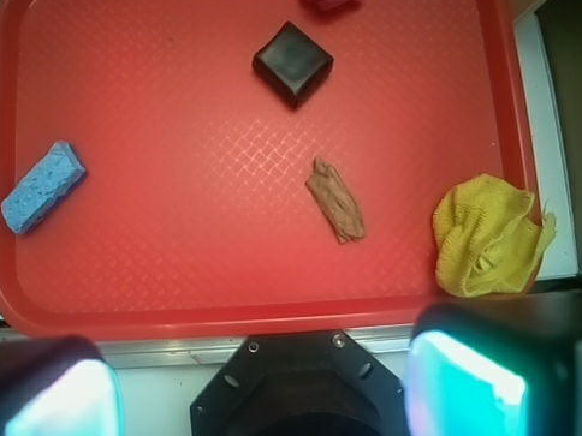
<question>What's the camera's distance to the point at [143, 23]? Report lengths in cm.</question>
<answer>30.8</answer>
<question>Need depth of the point at [254, 113] from the camera. Report lengths in cm.</question>
<answer>30.6</answer>
<question>For this image, determine the depth of the point at [155, 386]. Report lengths in cm.</question>
<answer>29.2</answer>
<question>What's the camera depth reading for the point at [459, 107]? Report lengths in cm.</question>
<answer>31.7</answer>
<question>Where along the depth axis is the point at [445, 49], counting from the camera? Report lengths in cm.</question>
<answer>32.1</answer>
<question>Give the depth of the point at [429, 87] relative to the camera. Report lengths in cm.</question>
<answer>31.7</answer>
<question>Distance of the point at [13, 255] from the lens? Report lengths in cm.</question>
<answer>28.3</answer>
